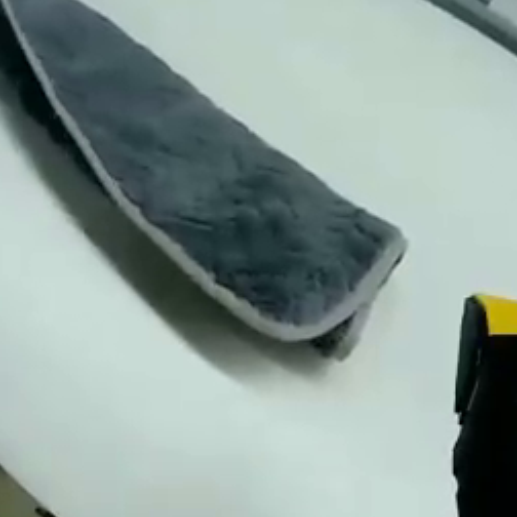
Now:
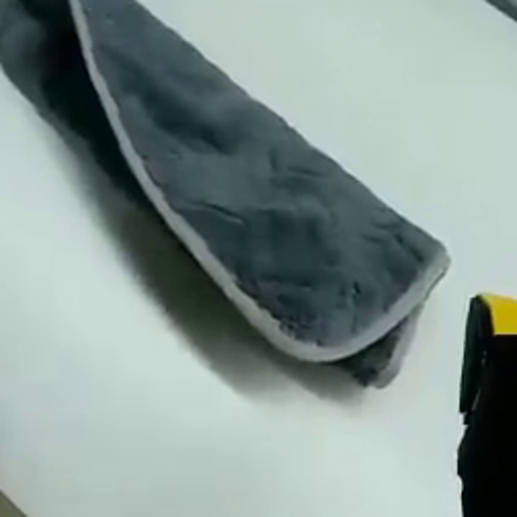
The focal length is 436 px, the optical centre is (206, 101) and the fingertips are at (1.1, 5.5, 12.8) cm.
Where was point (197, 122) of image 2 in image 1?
[165, 129]
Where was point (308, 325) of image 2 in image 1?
[284, 308]
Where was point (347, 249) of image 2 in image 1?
[311, 238]
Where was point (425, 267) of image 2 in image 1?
[384, 248]
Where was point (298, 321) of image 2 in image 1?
[275, 305]
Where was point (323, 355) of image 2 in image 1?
[299, 335]
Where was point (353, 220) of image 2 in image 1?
[315, 212]
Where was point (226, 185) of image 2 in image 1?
[195, 186]
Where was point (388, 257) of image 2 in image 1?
[350, 243]
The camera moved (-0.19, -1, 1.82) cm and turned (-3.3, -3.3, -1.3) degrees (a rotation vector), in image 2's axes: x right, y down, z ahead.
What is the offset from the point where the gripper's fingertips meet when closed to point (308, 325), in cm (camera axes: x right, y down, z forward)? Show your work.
In image 1: (284, 308)
Lens distortion: too large to triangulate
Estimated depth ≈ 14.7 cm
Right of the camera ≈ 3.9 cm
Down from the camera ≈ 8.5 cm
Offset = (right, down, depth) - fingertips = (3.9, 8.5, 14.7) - (1.1, 5.5, 12.8) = (2.8, 3.0, 1.9) cm
Between the fingers? no
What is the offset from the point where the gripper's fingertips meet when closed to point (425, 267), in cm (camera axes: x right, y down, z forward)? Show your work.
In image 1: (384, 248)
Lens distortion: too large to triangulate
Estimated depth ≈ 17.3 cm
Right of the camera ≈ 10.2 cm
Down from the camera ≈ 7.7 cm
Offset = (right, down, depth) - fingertips = (10.2, 7.7, 17.3) - (1.1, 5.5, 12.8) = (9.1, 2.2, 4.5) cm
Between the fingers? no
